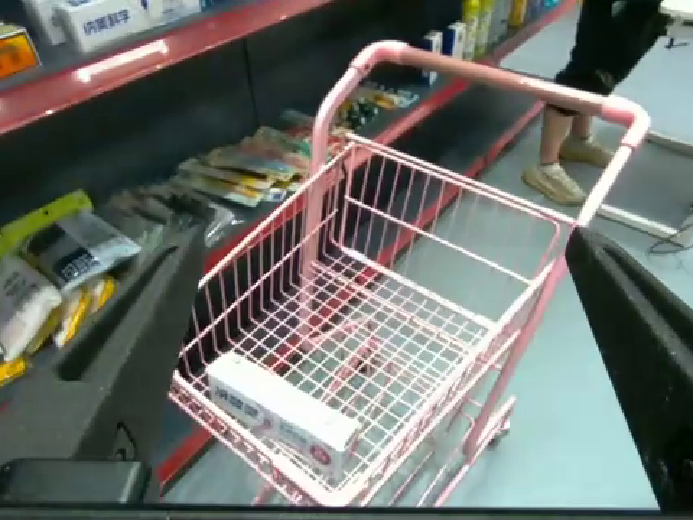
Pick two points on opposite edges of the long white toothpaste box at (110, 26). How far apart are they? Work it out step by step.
Physical size ~ 11.4 cm
Endpoints: (64, 26), (149, 26)
Apparent size = 149 - 64 = 85 px
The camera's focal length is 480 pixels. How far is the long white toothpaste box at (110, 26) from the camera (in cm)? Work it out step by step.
Depth = focal length * physical size / apparent size = 480 * 11.4 / 85 = 64.4 cm
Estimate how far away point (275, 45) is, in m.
1.228
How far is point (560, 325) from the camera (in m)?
1.465
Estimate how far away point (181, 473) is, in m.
1.147
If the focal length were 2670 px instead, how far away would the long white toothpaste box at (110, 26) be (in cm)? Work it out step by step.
Depth = focal length * physical size / apparent size = 2670 * 11.4 / 85 = 358.1 cm
